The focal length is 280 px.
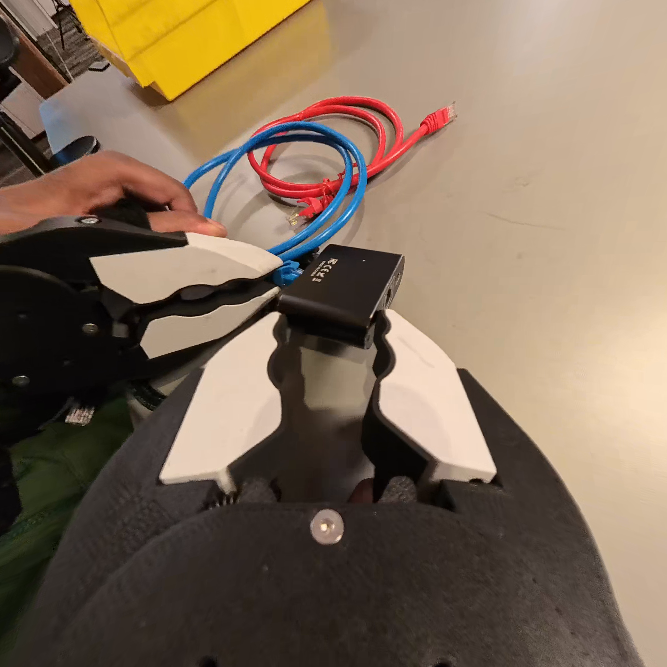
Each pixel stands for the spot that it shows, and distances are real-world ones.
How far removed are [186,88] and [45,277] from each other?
0.397 m

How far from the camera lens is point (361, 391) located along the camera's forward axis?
0.166m

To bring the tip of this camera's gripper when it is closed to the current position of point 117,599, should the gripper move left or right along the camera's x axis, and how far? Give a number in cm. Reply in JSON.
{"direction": "left", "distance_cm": 3.1}

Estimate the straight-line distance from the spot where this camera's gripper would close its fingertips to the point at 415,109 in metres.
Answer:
0.235

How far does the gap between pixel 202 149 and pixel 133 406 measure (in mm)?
279

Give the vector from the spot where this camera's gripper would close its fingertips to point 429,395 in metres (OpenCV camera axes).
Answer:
(0.029, 0.027, -0.063)

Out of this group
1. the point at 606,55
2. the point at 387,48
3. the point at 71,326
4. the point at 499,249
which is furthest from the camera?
the point at 387,48

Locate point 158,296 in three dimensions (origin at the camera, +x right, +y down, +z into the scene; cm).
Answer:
(-9.0, -1.9, 14.4)

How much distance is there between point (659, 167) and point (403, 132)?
17.2 centimetres

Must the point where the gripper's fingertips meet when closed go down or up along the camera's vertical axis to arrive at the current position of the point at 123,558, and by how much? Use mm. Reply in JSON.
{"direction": "down", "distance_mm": 48}

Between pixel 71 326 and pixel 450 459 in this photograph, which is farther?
pixel 71 326

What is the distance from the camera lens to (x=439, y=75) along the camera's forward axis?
263 millimetres

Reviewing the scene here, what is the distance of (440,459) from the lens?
65 millimetres

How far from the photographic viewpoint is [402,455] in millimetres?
67

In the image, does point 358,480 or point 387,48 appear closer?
point 358,480

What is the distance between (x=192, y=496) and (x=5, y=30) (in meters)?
0.695

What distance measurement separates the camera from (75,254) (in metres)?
0.118

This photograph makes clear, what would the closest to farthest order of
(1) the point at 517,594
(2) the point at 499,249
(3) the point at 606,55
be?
(1) the point at 517,594 < (2) the point at 499,249 < (3) the point at 606,55

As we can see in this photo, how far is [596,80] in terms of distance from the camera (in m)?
0.216

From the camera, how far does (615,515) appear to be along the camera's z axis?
4.70 inches

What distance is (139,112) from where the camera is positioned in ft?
1.254

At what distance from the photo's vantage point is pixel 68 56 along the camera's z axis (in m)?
3.268

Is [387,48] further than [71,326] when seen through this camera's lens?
Yes

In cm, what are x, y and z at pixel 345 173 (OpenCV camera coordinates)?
(0.9, -11.4, 19.9)

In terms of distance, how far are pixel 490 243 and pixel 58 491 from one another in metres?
0.373

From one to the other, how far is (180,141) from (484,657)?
1.445ft

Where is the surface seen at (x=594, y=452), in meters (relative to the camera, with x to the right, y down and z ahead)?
(0.121, 0.055, 0.129)
